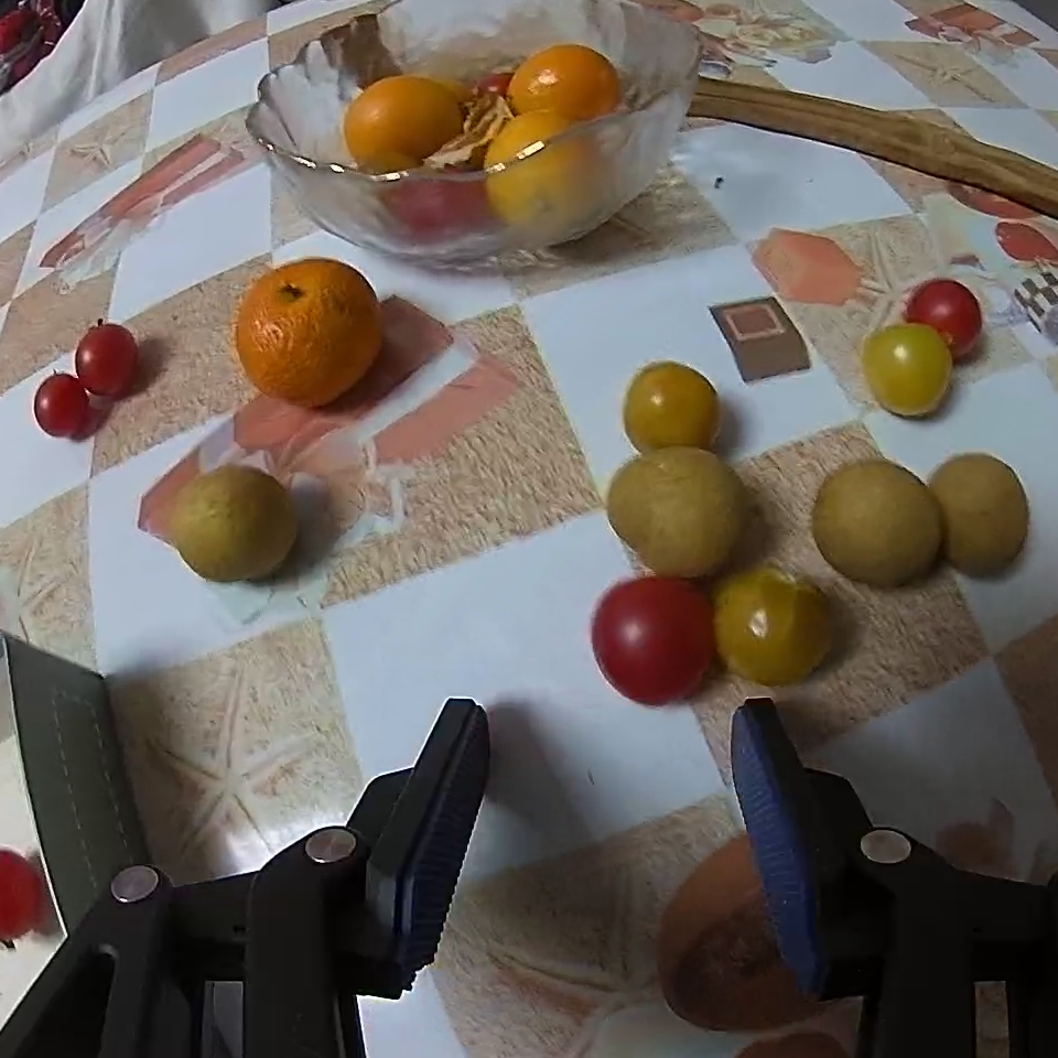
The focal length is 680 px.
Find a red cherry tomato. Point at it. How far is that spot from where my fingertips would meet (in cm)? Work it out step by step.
Where the fingertips would meet: pixel (608, 718), depth: about 13.1 cm
Red cherry tomato: pixel (648, 626), depth: about 11.6 cm
Forward = object depth - fingertip depth = 11.6 - 13.1 = -1.5 cm
Right of the fingertips: about 0.7 cm
Down from the fingertips: about -2.0 cm
Straight-line distance = sqrt(forward^2 + right^2 + down^2) = sqrt((-1.5)^2 + 0.7^2 + (-2.0)^2) = 2.6 cm
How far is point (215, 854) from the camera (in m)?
0.115
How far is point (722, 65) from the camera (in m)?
0.222
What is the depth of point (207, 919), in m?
0.063
